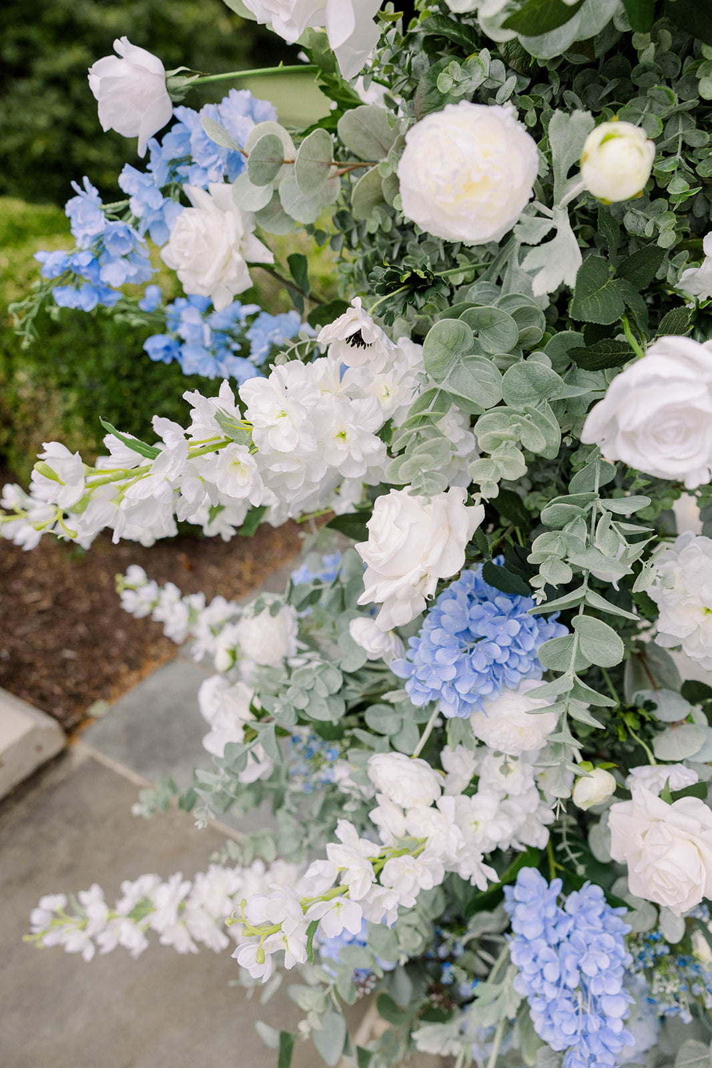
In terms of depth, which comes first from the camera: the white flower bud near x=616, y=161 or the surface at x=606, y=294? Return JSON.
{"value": "white flower bud near x=616, y=161"}
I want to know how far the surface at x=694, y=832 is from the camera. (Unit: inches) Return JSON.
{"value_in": 31.5}
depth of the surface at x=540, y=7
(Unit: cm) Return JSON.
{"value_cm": 56.3}
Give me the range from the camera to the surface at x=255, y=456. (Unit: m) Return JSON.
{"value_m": 0.676}
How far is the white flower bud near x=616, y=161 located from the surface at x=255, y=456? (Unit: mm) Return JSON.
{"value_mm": 324}
